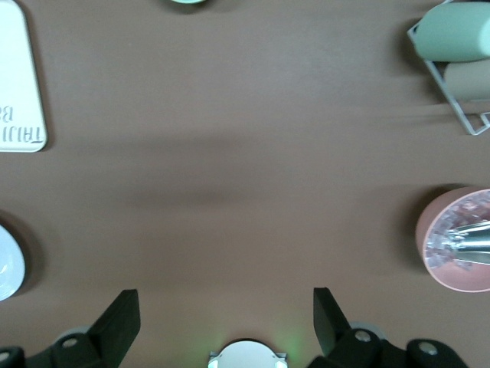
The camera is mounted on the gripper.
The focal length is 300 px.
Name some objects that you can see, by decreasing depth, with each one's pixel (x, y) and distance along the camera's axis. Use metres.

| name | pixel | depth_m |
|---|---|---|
| white bowl | [12, 264] | 0.627 |
| white cup | [467, 81] | 0.427 |
| mint green cup | [449, 32] | 0.390 |

